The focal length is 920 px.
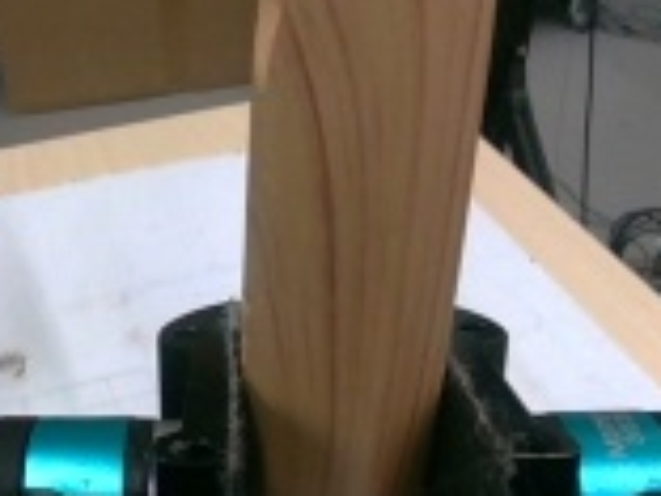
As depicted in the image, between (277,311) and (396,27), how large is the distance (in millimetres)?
27

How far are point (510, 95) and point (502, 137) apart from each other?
0.249 feet

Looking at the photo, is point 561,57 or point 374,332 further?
point 561,57

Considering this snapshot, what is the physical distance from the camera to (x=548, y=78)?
2356 mm

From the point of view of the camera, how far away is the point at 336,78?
0.246 ft

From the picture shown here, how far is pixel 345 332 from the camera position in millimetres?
83

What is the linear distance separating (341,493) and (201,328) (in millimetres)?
24

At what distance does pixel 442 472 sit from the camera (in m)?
0.092

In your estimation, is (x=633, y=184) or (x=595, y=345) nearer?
(x=595, y=345)

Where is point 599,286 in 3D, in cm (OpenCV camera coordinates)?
(17.0, 2.6, 61.0)

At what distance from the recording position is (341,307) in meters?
0.082

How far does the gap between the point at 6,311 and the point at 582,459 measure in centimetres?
51.6

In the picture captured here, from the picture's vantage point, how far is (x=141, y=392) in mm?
499

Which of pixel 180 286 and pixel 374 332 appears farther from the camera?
pixel 180 286

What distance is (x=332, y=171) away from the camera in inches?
3.07

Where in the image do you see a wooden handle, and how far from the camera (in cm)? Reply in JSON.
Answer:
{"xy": [362, 243], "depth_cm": 8.0}

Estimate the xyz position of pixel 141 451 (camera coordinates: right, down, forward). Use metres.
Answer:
(-0.017, 0.018, 0.079)

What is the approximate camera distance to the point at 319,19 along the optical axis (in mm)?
74
